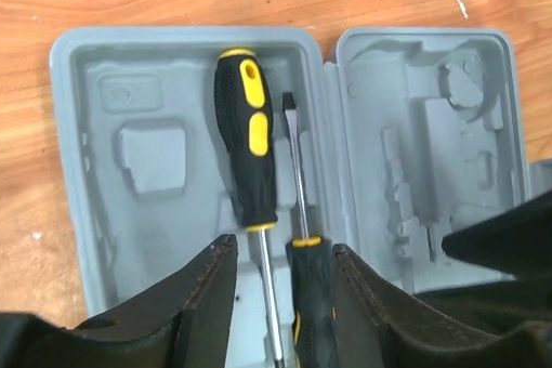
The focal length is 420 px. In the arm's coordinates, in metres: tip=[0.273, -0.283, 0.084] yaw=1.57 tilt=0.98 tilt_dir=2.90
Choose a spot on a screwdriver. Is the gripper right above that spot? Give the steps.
Screwdriver: at (307, 250)
Where the gripper would land: (241, 242)
Error right in the picture: about 0.030 m
Error up in the picture: about -0.003 m
Picture right, in the arm's axes = (cos(yaw), sin(yaw)) = (cos(1.57), sin(1.57)) = (0.001, 1.000)
Picture up, in the arm's axes = (-sin(yaw), cos(yaw)) = (-1.000, 0.001)
Move = error right * picture right + error up * picture up = 0.030 * (0.001, 1.000) + (-0.003) * (-1.000, 0.001) = (0.003, 0.030) m
New position = tip + move = (0.273, -0.283) + (0.003, 0.030) = (0.276, -0.253) m
Length of the move = sqrt(0.003^2 + 0.030^2) = 0.030 m
Lined up (within 0.02 m)? 0.030 >= 0.02, so no
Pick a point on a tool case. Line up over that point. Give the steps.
Tool case: at (411, 133)
Where the gripper would land: (241, 242)
Error right in the picture: about 0.096 m
Error up in the picture: about 0.063 m
Picture right, in the arm's axes = (cos(yaw), sin(yaw)) = (cos(1.57), sin(1.57)) = (0.001, 1.000)
Picture up, in the arm's axes = (-sin(yaw), cos(yaw)) = (-1.000, 0.001)
Move = error right * picture right + error up * picture up = 0.096 * (0.001, 1.000) + 0.063 * (-1.000, 0.001) = (-0.063, 0.096) m
New position = tip + move = (0.273, -0.283) + (-0.063, 0.096) = (0.210, -0.187) m
Length of the move = sqrt((-0.063)^2 + 0.096^2) = 0.115 m
Lined up to begin with (within 0.02 m)? 0.115 >= 0.02, so no
